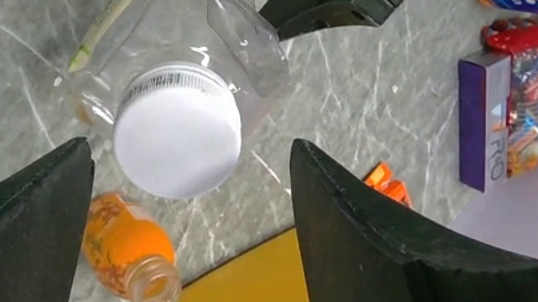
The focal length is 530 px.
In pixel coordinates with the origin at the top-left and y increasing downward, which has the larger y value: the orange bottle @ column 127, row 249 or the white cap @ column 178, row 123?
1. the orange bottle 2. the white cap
1. the orange bottle
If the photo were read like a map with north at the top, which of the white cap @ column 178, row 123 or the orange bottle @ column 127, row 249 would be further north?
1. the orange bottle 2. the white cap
2. the white cap
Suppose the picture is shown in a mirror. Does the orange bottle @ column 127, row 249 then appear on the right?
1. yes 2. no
1. yes
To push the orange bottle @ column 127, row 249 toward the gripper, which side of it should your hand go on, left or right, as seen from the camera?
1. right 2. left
2. left
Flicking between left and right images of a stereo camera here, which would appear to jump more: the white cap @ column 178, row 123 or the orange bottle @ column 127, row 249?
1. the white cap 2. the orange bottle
1. the white cap
